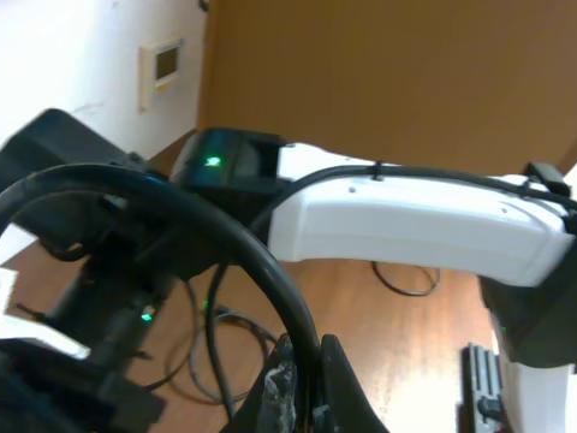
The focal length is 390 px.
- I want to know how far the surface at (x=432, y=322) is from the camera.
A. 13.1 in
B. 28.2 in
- B
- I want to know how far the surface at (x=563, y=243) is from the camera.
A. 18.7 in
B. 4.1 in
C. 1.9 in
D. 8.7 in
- D
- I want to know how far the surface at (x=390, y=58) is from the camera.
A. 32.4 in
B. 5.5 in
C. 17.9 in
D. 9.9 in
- A
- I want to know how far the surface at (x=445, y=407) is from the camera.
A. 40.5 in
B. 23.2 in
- B
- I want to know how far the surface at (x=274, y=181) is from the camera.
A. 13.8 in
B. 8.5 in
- B
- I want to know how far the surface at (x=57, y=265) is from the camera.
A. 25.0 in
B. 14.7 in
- A
